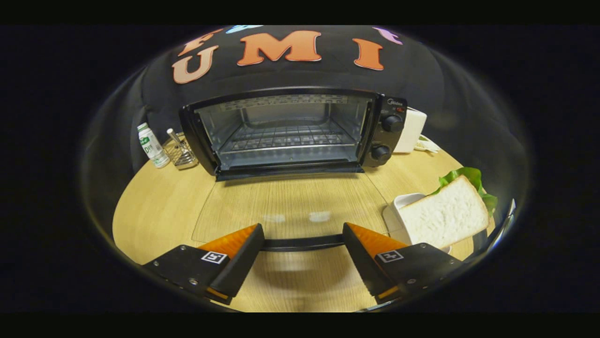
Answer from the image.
Next: point (245, 167) or point (418, 144), which is closer to the camera?
point (245, 167)
How much extra depth does point (330, 68) have over point (217, 97) in cm?
about 32.3 cm
Tell me the distance from the camera to point (280, 61). Give it in cm.
about 44.7 cm
Which is at less depth: point (426, 141) or point (346, 271)?
point (346, 271)
Distance from point (330, 68) to point (418, 144) in cm?
about 48.8 cm
